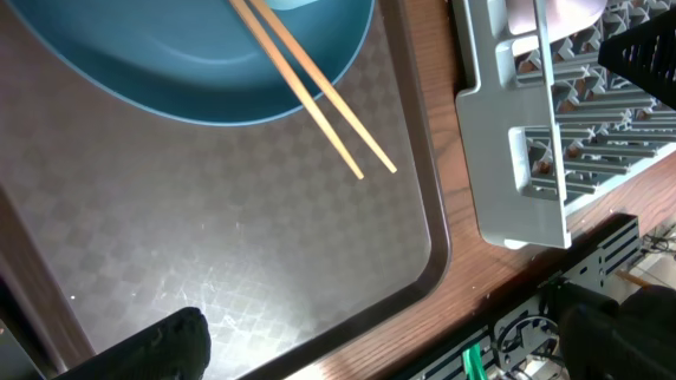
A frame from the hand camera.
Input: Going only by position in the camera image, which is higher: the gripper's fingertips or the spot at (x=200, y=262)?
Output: the spot at (x=200, y=262)
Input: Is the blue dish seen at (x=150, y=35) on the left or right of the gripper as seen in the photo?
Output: left
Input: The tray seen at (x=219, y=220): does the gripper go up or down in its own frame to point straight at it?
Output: down
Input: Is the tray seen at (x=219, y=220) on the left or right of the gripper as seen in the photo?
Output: left
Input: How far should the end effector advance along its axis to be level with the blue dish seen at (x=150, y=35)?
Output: roughly 18.4 cm
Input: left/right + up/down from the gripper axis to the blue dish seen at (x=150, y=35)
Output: left: 14.3 cm, then up: 5.5 cm
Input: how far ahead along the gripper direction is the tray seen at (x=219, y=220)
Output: roughly 16.6 cm
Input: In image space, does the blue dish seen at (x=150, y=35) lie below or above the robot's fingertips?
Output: above
